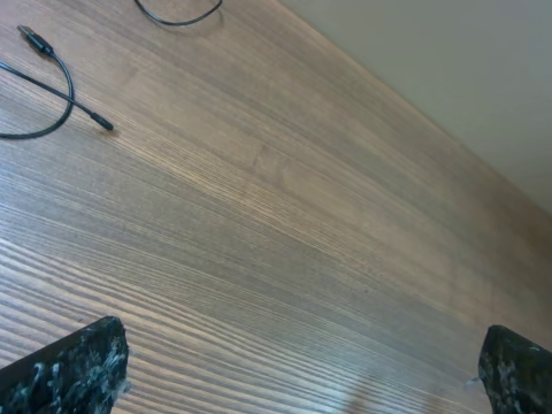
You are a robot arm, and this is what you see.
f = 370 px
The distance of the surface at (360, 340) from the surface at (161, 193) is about 28 centimetres.
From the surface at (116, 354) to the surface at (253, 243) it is 32 centimetres.
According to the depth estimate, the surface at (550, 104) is 62 centimetres from the camera.
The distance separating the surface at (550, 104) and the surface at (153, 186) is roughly 67 centimetres.
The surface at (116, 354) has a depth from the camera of 9 centimetres.
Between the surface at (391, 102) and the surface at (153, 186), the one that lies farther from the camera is the surface at (391, 102).
